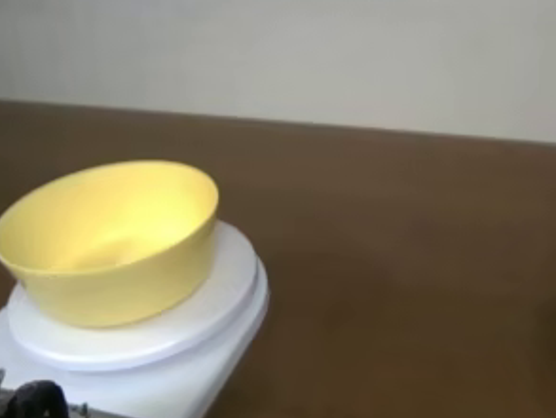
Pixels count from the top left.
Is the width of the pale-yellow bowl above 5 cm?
yes
